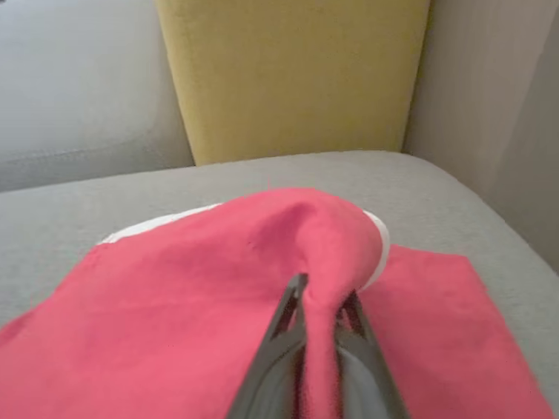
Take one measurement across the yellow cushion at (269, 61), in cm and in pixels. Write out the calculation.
Physical size: about 30.8 cm
Opposite edges: (170, 61), (417, 61)
Size in pixels = 417 - 170 = 247 px
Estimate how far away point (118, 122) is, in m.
0.523
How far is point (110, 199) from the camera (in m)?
0.320
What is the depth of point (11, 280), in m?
0.240
